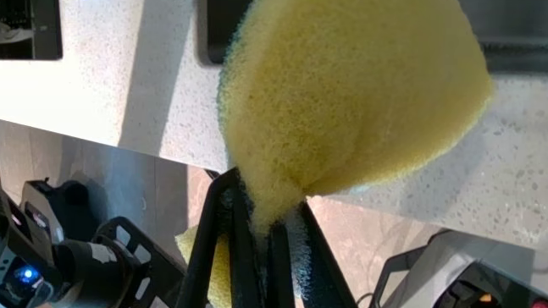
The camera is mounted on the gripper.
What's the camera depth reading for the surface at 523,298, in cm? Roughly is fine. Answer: About 96cm from the camera.
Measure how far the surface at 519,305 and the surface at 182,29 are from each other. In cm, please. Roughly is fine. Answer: About 77cm apart.
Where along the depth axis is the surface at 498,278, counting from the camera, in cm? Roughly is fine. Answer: 100cm, roughly.
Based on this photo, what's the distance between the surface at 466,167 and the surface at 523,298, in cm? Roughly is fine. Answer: roughly 71cm
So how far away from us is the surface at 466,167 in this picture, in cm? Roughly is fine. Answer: Maybe 37cm.
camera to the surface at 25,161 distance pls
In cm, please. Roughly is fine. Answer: 292cm.
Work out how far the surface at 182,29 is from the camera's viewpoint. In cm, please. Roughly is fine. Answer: 54cm or so.
